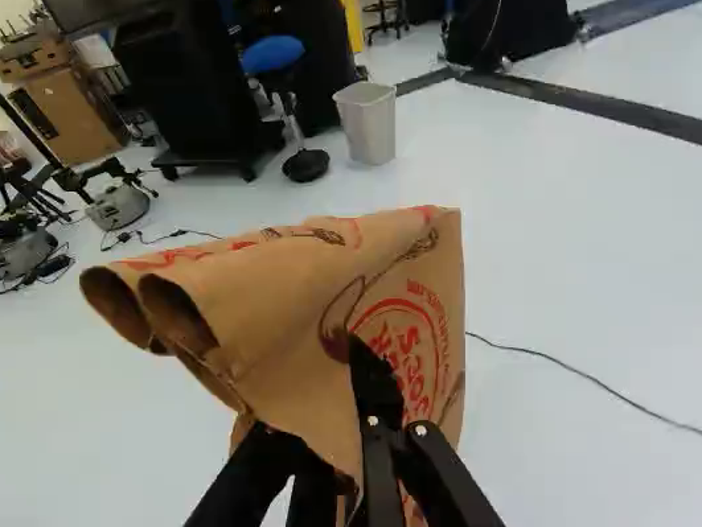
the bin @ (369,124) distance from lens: 188 cm
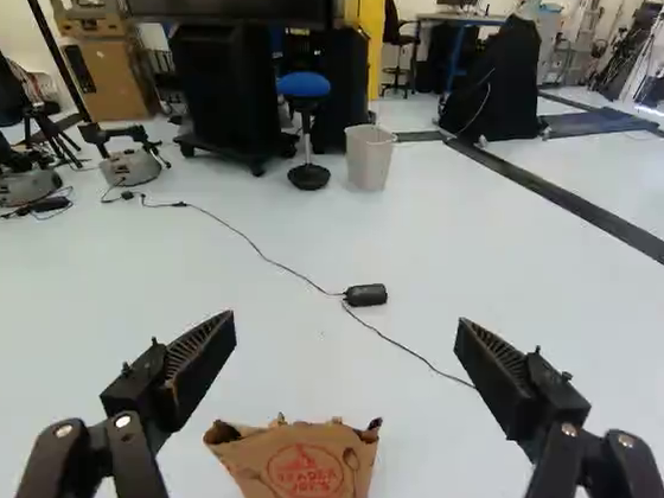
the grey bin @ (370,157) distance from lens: 191 cm
